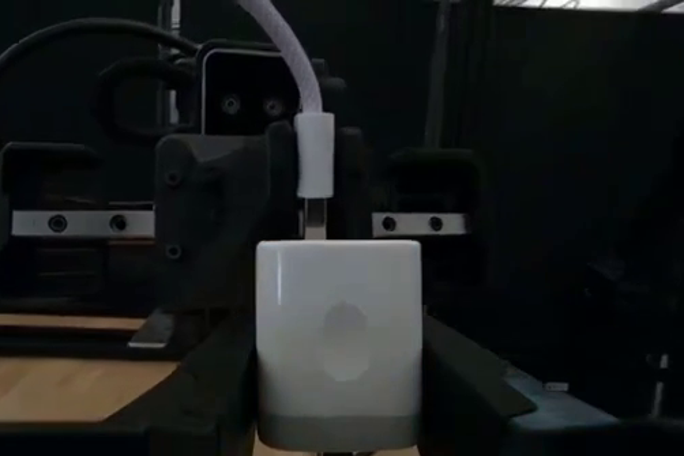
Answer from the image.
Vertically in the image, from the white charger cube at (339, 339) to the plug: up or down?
up
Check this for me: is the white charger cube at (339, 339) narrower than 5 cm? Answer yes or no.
yes
